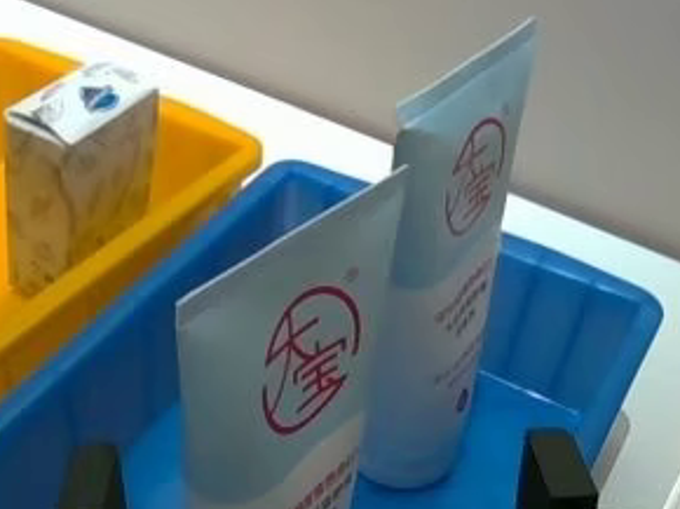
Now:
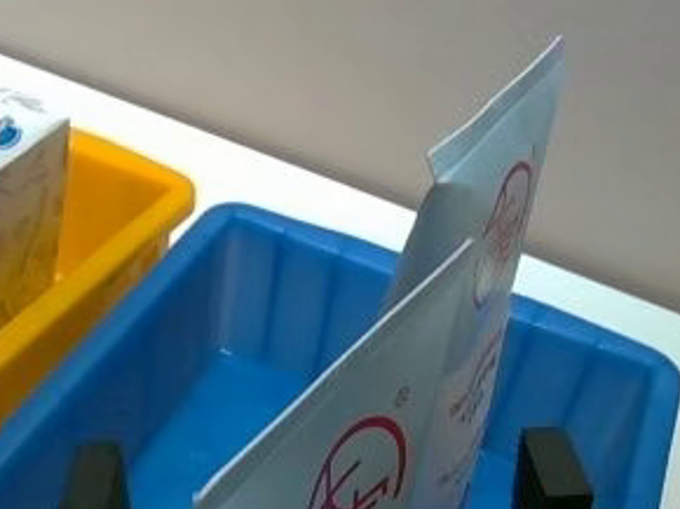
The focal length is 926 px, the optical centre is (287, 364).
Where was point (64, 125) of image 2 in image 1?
[153, 93]
